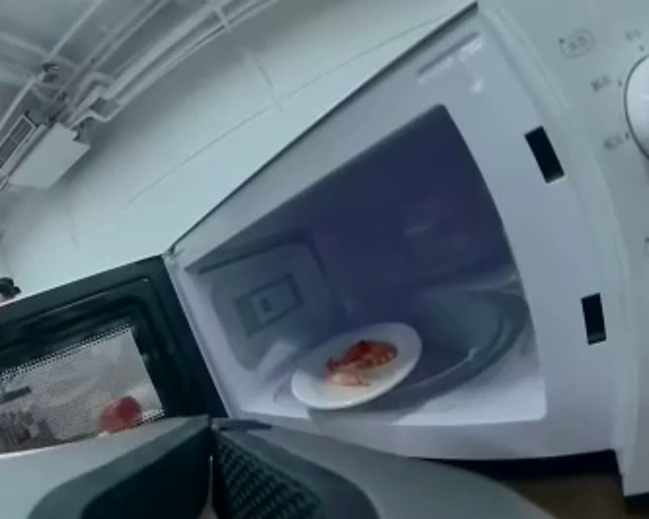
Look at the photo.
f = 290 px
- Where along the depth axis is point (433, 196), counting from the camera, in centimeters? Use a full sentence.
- The depth of point (433, 196) is 39.2 cm.
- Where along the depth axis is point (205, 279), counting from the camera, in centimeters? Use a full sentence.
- The depth of point (205, 279) is 30.9 cm.
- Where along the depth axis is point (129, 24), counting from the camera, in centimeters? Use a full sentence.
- The depth of point (129, 24) is 168.9 cm.
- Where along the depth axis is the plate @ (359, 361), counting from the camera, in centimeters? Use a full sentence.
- The depth of the plate @ (359, 361) is 27.8 cm.
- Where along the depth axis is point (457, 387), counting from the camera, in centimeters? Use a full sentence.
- The depth of point (457, 387) is 21.3 cm.
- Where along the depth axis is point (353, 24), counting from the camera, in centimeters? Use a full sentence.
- The depth of point (353, 24) is 207.6 cm.
